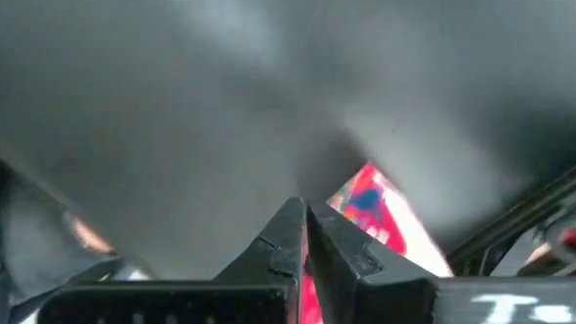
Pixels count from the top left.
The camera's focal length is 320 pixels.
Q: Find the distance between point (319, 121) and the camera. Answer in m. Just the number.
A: 0.247
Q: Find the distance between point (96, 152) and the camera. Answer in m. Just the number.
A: 0.266
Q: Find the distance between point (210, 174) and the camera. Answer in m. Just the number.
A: 0.266
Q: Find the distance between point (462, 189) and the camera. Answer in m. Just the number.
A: 0.257
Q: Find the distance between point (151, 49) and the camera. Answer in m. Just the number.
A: 0.237
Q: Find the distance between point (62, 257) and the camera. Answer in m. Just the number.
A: 0.484
